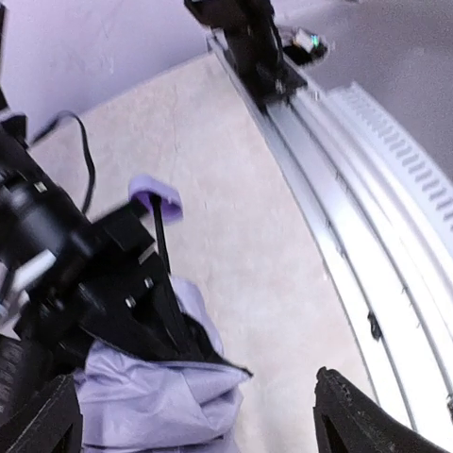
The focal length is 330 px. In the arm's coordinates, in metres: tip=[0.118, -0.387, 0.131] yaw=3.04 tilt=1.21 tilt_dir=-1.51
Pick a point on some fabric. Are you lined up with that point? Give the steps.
Fabric: at (140, 406)
Spot straight below the gripper: (272, 425)
Gap right in the picture ≈ -0.043 m
Gap up in the picture ≈ 0.004 m
Picture right, in the arm's axes = (cos(yaw), sin(yaw)) = (cos(3.04), sin(3.04)) = (-0.995, 0.101)
Picture up, in the arm's axes = (-sin(yaw), cos(yaw)) = (-0.101, -0.995)
Move = gap right × picture right + gap up × picture up = -0.043 × (-0.995, 0.101) + 0.004 × (-0.101, -0.995) = (0.042, -0.008) m
New position = tip + move = (0.118, -0.387) + (0.042, -0.008) = (0.160, -0.395) m
Length of the move = √(0.042² + (-0.008)²) = 0.043 m
Lined up (within 0.02 m)? 0.043 ≥ 0.02, so no
